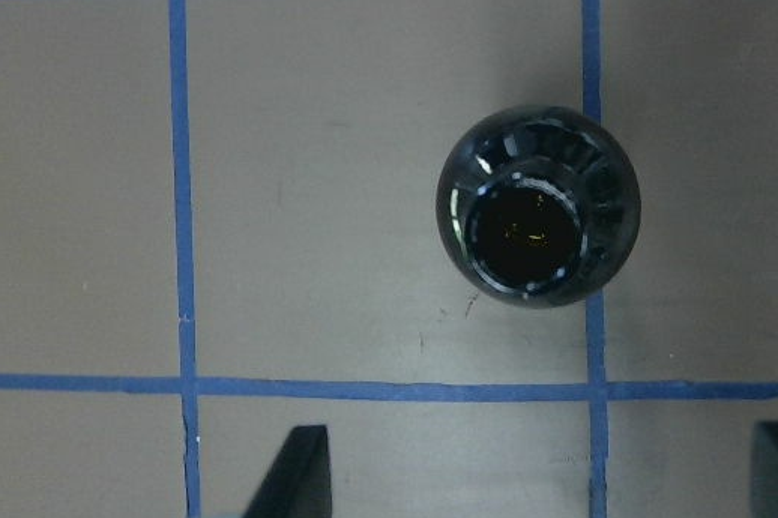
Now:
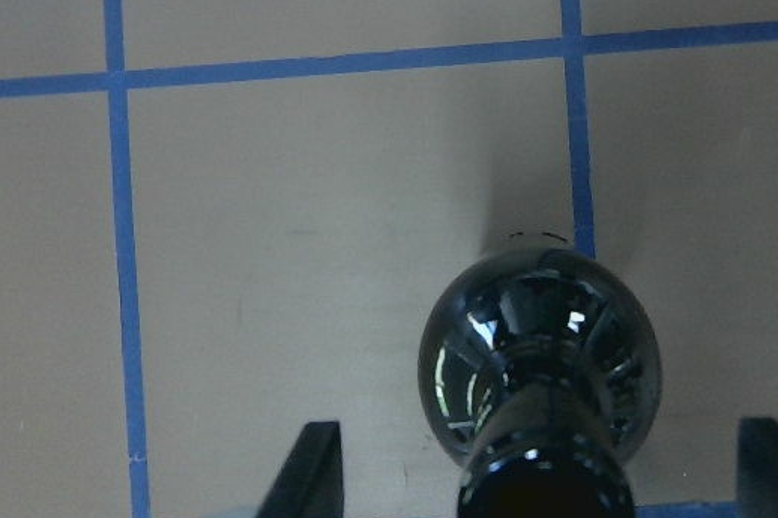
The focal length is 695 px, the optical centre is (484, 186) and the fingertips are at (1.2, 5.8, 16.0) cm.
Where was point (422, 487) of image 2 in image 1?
[436, 355]
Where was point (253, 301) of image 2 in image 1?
[291, 186]
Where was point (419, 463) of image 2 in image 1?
[434, 334]
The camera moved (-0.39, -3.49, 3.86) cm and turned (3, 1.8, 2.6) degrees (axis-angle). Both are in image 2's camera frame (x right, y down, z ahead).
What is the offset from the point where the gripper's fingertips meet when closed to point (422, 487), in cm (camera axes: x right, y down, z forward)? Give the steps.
In image 1: (436, 355)
Lens distortion: small
Without the rotation = (436, 355) rotated by (-3, -1.8, -2.6) degrees = (422, 397)
Parallax in y = 397 - 487 = -90 px
Pixels from centre = 397 - 186 = 211 px
Depth = (focal length * move down - pixels from centre * move ahead) / parallax = (695 * (-3.49) - 211 * 3.86) / (-90) = (-2425.55 - 814.46) / (-90) = -3240.01 / (-90) = 36.0 cm
Right of the camera = (x - centre x) * depth / focal length = (422 - 484) * 36.0 / 695 = -3.2 cm
Down from the camera = (y - centre y) * depth / focal length = (487 - 186) * 36.0 / 695 = 15.6 cm
From the fingertips = (right, down, depth) - fingertips = (-3.2, 15.6, 36.0) - (1.2, 5.8, 16.0) = (-4.4, 9.8, 20.0) cm
Between the fingers? no
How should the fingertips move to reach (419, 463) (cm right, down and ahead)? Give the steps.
In image 1: (434, 334)
Lens distortion: small
Without the rotation = (434, 334) rotated by (-3, -1.8, -2.6) degrees = (419, 376)
Parallax in y = 376 - 463 = -87 px
Pixels from centre = 376 - 186 = 190 px
Depth = (focal length * move down - pixels from centre * move ahead) / parallax = (695 * (-3.49) - 190 * 3.86) / (-87) = (-2425.55 - 733.4) / (-87) = -3158.95 / (-87) = 36.3 cm
Right of the camera = (x - centre x) * depth / focal length = (419 - 484) * 36.3 / 695 = -3.4 cm
Down from the camera = (y - centre y) * depth / focal length = (463 - 186) * 36.3 / 695 = 14.5 cm
From the fingertips = (right, down, depth) - fingertips = (-3.4, 14.5, 36.3) - (1.2, 5.8, 16.0) = (-4.6, 8.7, 20.3) cm
Between the fingers? no
